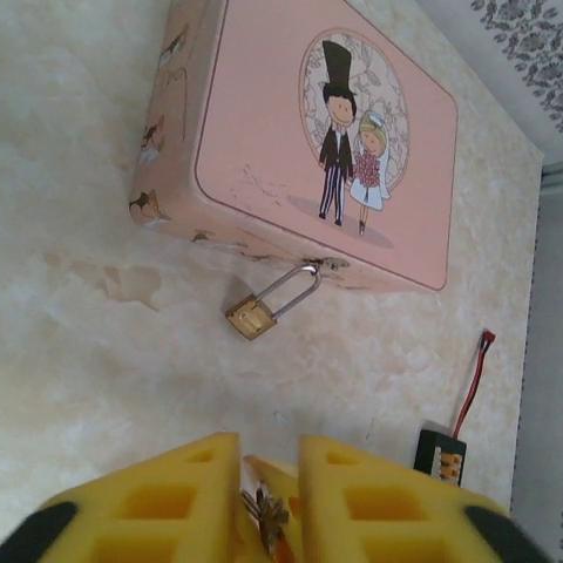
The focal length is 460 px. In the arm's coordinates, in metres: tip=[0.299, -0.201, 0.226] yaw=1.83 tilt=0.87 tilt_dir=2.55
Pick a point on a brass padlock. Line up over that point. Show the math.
Brass padlock: at (250, 317)
Where the gripper would land: (11, 368)
Offset right in the picture ≈ 0.151 m
Offset up in the picture ≈ 0.029 m
Picture right, in the arm's axes = (cos(yaw), sin(yaw)) = (cos(1.83), sin(1.83)) = (-0.256, 0.967)
Picture up, in the arm's axes = (-sin(yaw), cos(yaw)) = (-0.967, -0.256)
Move = offset right × picture right + offset up × picture up = 0.151 × (-0.256, 0.967) + 0.029 × (-0.967, -0.256) = (-0.067, 0.139) m
Goal = tip + move = (0.299, -0.201) + (-0.067, 0.139) = (0.232, -0.062) m
Distance to move = √((-0.067)² + 0.139²) = 0.154 m
Lined up before moving (within 0.02 m)? 0.154 ≥ 0.02, so no
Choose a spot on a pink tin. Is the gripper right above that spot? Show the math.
Pink tin: at (299, 140)
Where the gripper would land: (11, 368)
Offset right in the picture ≈ 0.132 m
Offset up in the picture ≈ 0.137 m
Picture right, in the arm's axes = (cos(yaw), sin(yaw)) = (cos(1.83), sin(1.83)) = (-0.256, 0.967)
Picture up, in the arm's axes = (-sin(yaw), cos(yaw)) = (-0.967, -0.256)
Move = offset right × picture right + offset up × picture up = 0.132 × (-0.256, 0.967) + 0.137 × (-0.967, -0.256) = (-0.166, 0.093) m
Goal = tip + move = (0.299, -0.201) + (-0.166, 0.093) = (0.133, -0.108) m
Distance to move = √((-0.166)² + 0.093²) = 0.190 m
Lined up (within 0.02 m)? 0.190 ≥ 0.02, so no
